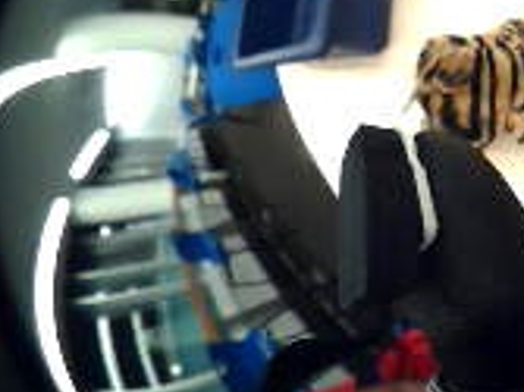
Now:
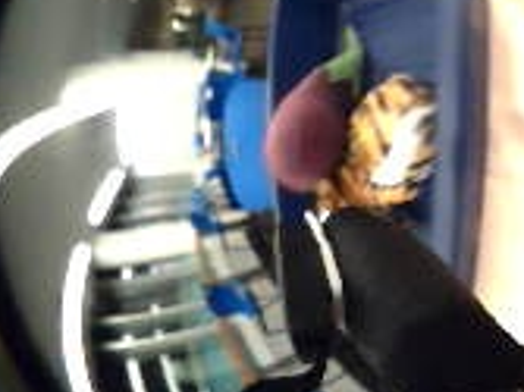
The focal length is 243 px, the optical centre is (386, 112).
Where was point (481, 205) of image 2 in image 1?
out of view
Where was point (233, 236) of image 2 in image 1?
[210, 195]
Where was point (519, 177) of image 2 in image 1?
out of view
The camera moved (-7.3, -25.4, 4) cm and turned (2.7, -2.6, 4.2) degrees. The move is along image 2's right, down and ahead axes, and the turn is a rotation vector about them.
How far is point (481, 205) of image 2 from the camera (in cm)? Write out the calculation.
Match in image 1: out of view, so can't triangulate
Depth by eye ≈ 20.6 cm
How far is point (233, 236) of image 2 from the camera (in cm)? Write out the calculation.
Match in image 1: (210, 195)
Lens distortion: too large to triangulate
Depth by eye ≈ 255.7 cm
